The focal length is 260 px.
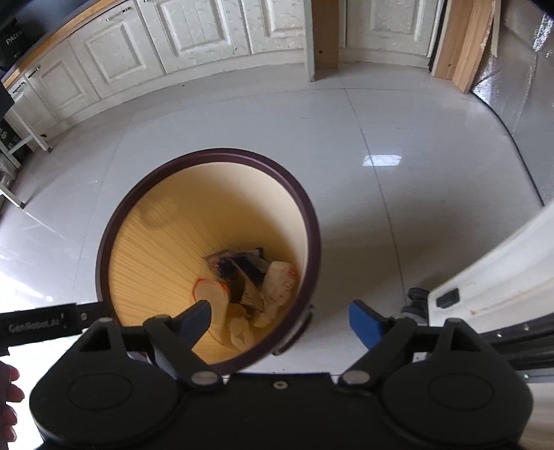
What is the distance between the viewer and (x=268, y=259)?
17.86 inches

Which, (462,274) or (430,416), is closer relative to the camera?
(430,416)

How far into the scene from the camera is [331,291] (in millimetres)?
454

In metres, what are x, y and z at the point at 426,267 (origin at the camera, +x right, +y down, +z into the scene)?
(0.282, 0.053, 0.451)

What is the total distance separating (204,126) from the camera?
0.683 m

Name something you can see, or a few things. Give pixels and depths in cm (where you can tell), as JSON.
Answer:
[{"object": "wooden post", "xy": [325, 34], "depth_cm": 62.4}, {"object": "round trash bin", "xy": [312, 221], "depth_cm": 22.9}, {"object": "white crumpled wrapper", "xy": [280, 280], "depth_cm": 40.7}, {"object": "yellowish plastic bag", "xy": [211, 294]}]

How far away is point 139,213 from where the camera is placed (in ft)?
0.940

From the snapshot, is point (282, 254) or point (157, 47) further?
point (157, 47)

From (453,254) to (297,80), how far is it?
0.706 metres

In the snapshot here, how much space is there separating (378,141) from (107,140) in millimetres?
925

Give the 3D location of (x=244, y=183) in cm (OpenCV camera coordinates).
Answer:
(-4.6, -6.9, 30.6)

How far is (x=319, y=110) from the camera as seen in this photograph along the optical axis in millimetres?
662

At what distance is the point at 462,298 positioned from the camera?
248 mm

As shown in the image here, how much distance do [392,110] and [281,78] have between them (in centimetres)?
38.7

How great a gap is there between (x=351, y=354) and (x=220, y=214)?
31.5 cm

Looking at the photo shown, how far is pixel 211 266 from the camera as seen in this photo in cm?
45.0

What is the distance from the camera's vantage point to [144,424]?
36 mm

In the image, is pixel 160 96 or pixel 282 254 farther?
pixel 160 96
